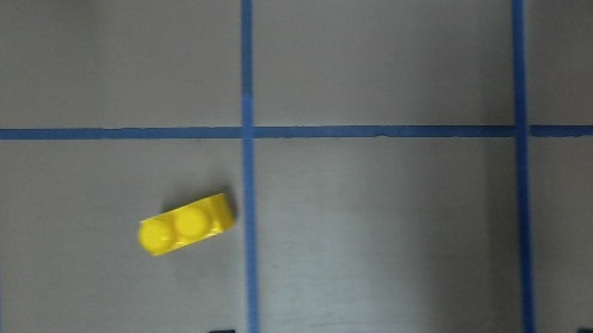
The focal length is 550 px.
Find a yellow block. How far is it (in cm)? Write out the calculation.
Location: (205, 217)
Edge pixels: (139, 242), (229, 209)
Size in pixels = sqrt((229 - 139)^2 + (242 - 209)^2) = 96 px
Actual size ≈ 7.6 cm
Distance from the camera = focal length * actual size / size in pixels = 550 * 7.6 / 96 = 43.5 cm
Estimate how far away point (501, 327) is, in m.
0.48
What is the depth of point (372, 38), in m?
0.49
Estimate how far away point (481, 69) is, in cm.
48.4
